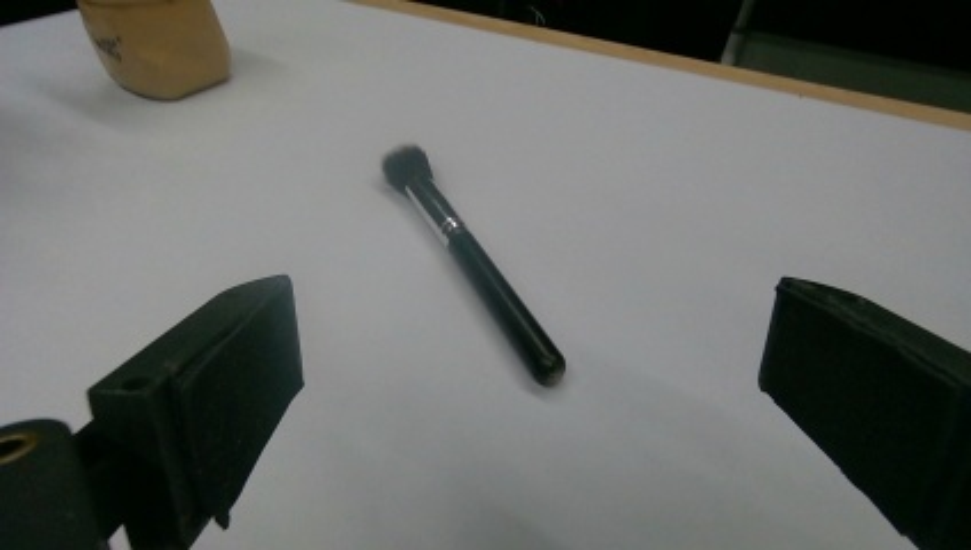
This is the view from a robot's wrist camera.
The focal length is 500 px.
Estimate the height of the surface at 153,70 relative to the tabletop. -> Approximately 2.0cm.
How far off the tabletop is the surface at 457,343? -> Approximately 0.0cm.
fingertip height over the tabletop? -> Approximately 5.4cm.
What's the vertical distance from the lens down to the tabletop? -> Approximately 13.7cm.
